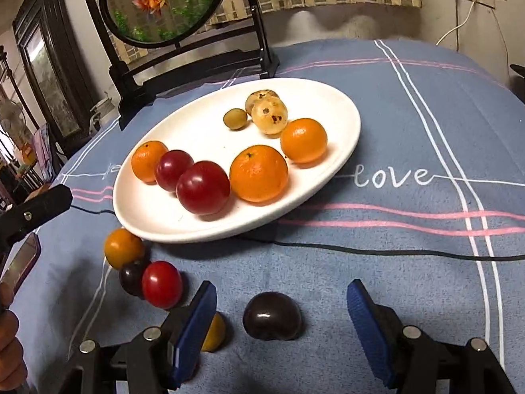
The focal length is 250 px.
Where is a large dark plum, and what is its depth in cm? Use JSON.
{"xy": [272, 316], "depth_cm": 11.8}
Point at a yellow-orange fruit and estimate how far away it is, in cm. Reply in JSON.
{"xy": [123, 248], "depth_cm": 16.2}
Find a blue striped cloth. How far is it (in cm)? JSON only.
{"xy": [426, 240], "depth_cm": 13.9}
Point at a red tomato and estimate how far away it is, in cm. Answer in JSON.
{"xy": [162, 283], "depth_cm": 14.0}
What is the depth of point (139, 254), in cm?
17.3
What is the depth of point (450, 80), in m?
0.256
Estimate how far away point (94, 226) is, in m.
0.230
